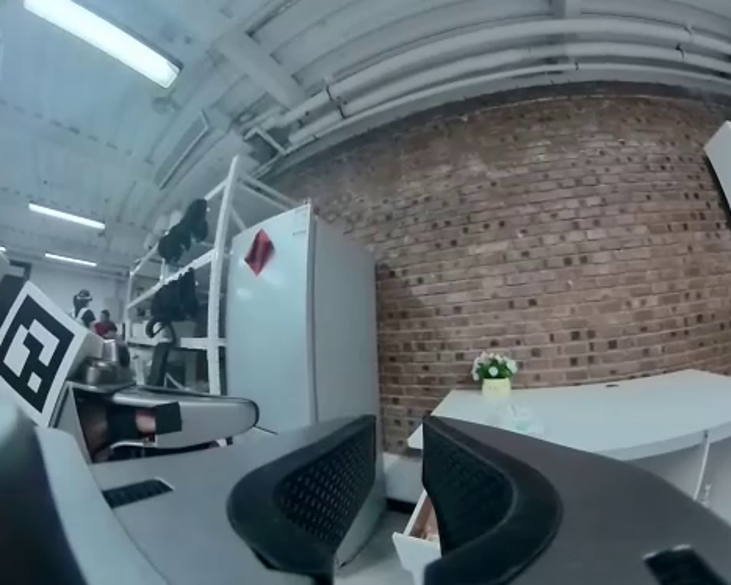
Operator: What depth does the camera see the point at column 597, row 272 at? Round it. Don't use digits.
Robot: Seventy-six centimetres
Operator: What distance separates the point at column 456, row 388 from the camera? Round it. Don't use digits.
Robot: One hundred three centimetres
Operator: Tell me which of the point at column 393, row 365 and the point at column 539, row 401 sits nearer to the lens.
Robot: The point at column 539, row 401
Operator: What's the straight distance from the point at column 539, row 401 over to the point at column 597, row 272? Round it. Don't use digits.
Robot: Sixty-five centimetres
